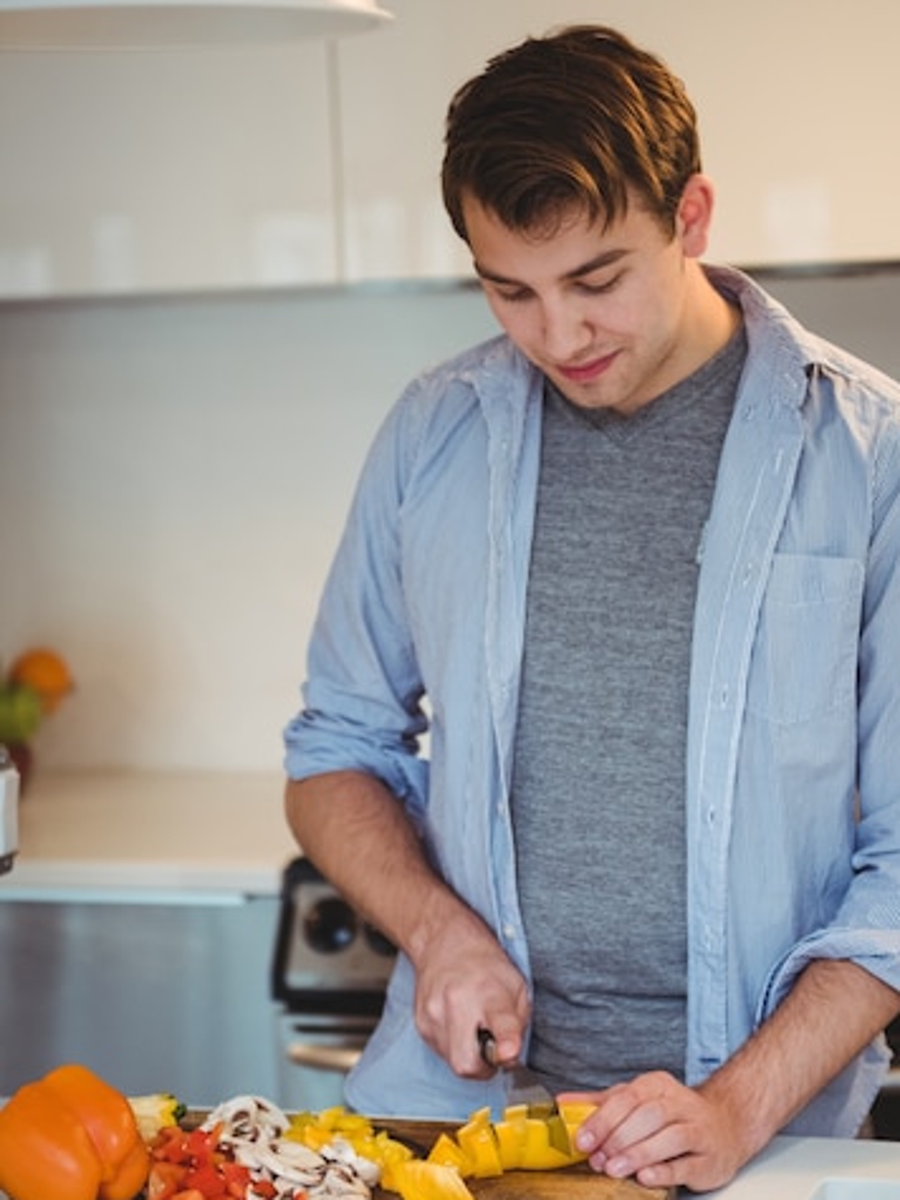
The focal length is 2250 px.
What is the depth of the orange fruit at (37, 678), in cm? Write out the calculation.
Opposite edges: (20, 655), (68, 695)
Physical size ≈ 9.7 cm
Apparent size = sqrt((68 - 20)^2 + (695 - 655)^2) = 62 px
Depth = focal length * physical size / apparent size = 2250 * 9.7 / 62 = 352.0 cm
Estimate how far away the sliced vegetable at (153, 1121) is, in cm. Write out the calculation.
Opposite edges: (130, 1108), (186, 1108)
Physical size ≈ 4.1 cm
Apparent size = 186 - 130 = 56 px
Depth = focal length * physical size / apparent size = 2250 * 4.1 / 56 = 164.7 cm
